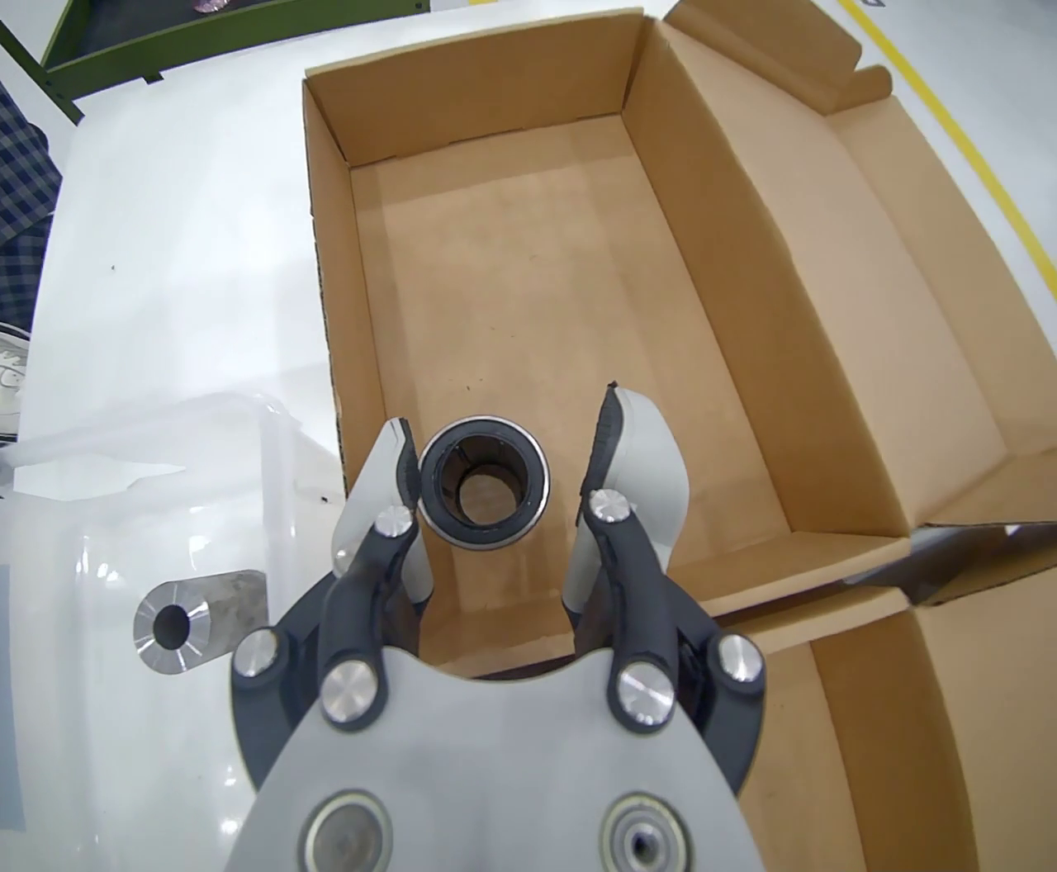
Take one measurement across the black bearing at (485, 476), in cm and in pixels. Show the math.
Actual span ~ 5.0 cm
Opposite edges: (484, 415), (487, 550)
Span in the image = sqrt((487 - 484)**2 + (550 - 415)**2) = 135 px
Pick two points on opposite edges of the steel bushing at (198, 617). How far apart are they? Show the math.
Actual span ~ 3.5 cm
Opposite edges: (196, 576), (202, 663)
Span in the image = sqrt((202 - 196)**2 + (663 - 576)**2) = 87 px
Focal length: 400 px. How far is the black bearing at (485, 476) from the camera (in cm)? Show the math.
Distance from the camera = focal length * actual span / span in the image = 400 * 5.0 / 135 = 14.8 cm
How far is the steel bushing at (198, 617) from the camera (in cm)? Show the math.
Distance from the camera = focal length * actual span / span in the image = 400 * 3.5 / 87 = 16.1 cm
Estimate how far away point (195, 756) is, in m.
0.18
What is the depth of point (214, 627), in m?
0.15
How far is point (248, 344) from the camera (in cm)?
24.2
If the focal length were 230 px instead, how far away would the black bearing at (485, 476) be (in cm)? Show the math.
Distance from the camera = focal length * actual span / span in the image = 230 * 5.0 / 135 = 8.5 cm
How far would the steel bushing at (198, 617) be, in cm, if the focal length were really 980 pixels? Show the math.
Distance from the camera = focal length * actual span / span in the image = 980 * 3.5 / 87 = 39.4 cm
